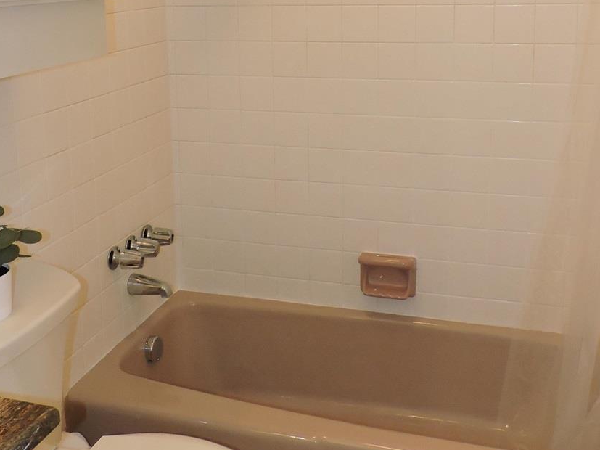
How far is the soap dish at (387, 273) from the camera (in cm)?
239.1
